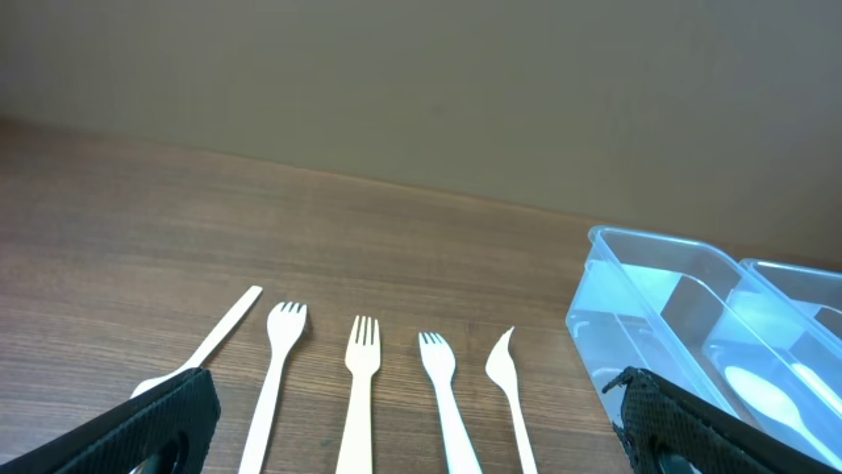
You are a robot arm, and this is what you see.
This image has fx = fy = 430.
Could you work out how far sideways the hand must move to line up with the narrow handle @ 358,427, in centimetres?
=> left 4.0
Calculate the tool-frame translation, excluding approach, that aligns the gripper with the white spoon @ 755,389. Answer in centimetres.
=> right 27.8, then down 19.5
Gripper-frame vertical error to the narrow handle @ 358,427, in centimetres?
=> down 15.6
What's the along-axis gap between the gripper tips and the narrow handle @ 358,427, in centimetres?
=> 12.0
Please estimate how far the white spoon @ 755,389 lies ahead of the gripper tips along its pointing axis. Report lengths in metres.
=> 0.190
